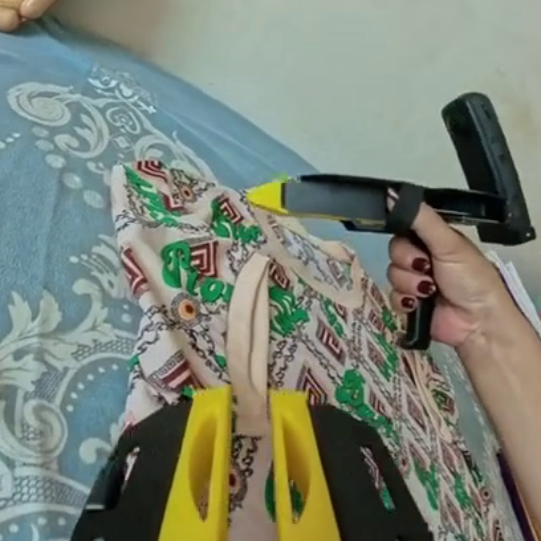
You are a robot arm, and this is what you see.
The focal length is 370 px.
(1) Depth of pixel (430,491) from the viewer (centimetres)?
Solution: 31.4 cm
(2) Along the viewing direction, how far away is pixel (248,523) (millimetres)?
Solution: 164 mm
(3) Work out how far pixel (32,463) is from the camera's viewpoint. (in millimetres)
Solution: 116 mm
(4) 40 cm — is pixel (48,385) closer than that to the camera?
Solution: yes
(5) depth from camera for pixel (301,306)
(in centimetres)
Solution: 35.4 cm
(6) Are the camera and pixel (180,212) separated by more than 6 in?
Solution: yes
